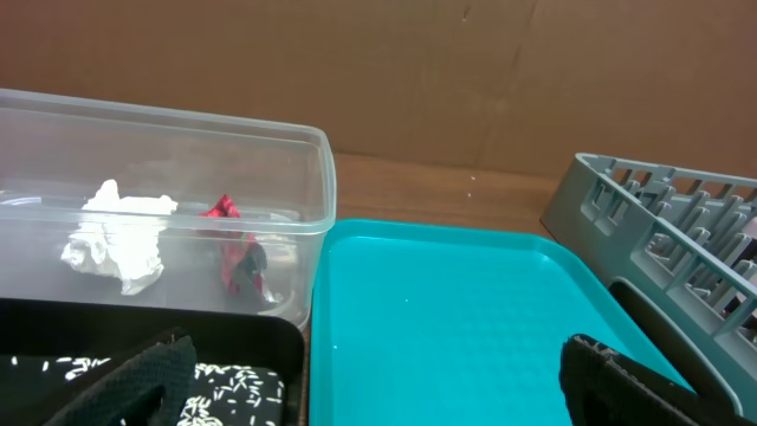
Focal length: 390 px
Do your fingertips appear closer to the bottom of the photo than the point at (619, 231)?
yes

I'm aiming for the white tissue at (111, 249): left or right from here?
left

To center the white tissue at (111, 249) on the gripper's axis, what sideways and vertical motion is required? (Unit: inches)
left: 6.6 inches / down: 2.0 inches

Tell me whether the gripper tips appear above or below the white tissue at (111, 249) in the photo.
below

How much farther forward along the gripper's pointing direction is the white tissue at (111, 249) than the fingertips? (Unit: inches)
5.2 inches

